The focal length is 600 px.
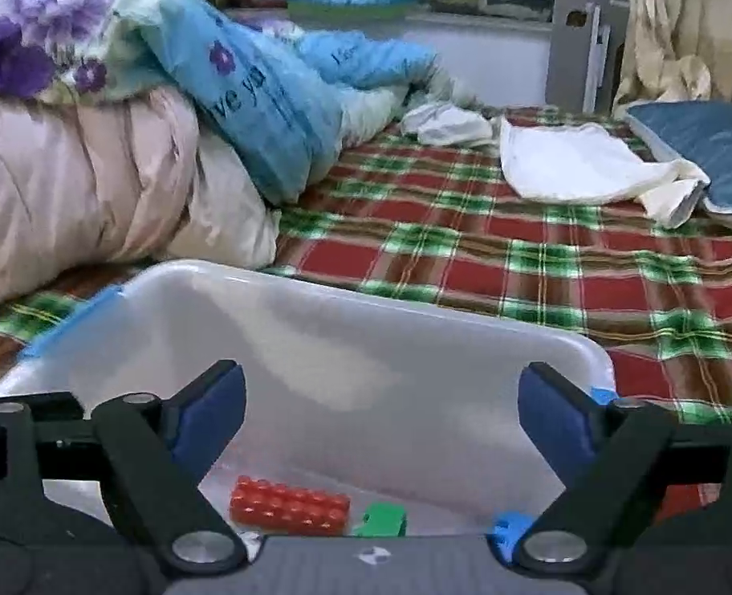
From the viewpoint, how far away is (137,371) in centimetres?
33.1

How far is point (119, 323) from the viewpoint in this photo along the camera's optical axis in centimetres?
30.9

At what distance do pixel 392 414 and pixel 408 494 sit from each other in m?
0.060

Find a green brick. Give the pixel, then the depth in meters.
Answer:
(382, 519), 0.322 meters

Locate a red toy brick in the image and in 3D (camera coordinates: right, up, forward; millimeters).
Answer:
(288, 503), at (-45, -121, 335)

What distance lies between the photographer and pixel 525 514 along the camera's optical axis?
33.4cm

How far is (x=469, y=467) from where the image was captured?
1.115ft

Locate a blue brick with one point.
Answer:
[508, 531]

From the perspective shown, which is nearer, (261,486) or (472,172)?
(261,486)

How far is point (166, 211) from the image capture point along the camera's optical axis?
1.954 feet

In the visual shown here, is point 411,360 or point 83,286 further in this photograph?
point 83,286

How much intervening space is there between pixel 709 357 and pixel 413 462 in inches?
12.92

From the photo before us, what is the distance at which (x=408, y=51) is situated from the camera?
121.9 cm

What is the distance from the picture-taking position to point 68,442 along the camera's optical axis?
3.20 inches

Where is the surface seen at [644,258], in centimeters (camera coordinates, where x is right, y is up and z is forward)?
(34.0, 4.1, 67.6)

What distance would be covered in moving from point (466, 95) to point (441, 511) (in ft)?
3.934

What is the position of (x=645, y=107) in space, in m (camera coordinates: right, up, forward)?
(0.641, 0.420, 1.213)

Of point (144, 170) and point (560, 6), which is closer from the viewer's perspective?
point (144, 170)

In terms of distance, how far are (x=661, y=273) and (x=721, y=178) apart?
288 mm

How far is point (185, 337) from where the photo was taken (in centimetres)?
35.9
